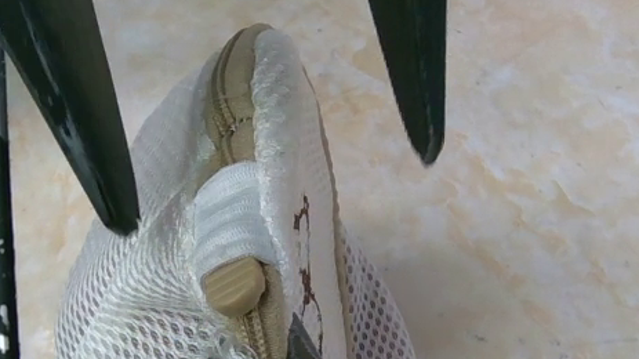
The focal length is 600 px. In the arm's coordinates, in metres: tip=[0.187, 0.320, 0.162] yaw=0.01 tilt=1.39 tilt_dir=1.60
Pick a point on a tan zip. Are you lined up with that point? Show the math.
Tan zip: at (243, 283)
Going straight down, the gripper lands at: (270, 325)
Gap right in the picture ≈ 0.002 m
Gap up in the picture ≈ -0.014 m (as if seen from straight overhead; perspective puts the point's pixel above the landing spot)
Picture right, in the arm's axes = (cos(yaw), sin(yaw)) = (cos(0.01), sin(0.01)) = (1.000, 0.010)
Picture up, in the arm's axes = (-sin(yaw), cos(yaw)) = (-0.010, 1.000)
Move = gap right · picture right + gap up · picture up = 0.002 · (1.000, 0.010) + (-0.014) · (-0.010, 1.000) = (0.002, -0.014) m
Goal = tip + move = (0.187, 0.320) + (0.002, -0.014) = (0.189, 0.306) m
Distance to move = √(0.002² + (-0.014)²) = 0.014 m
Lined up (within 0.02 m)? 0.014 < 0.02, so yes
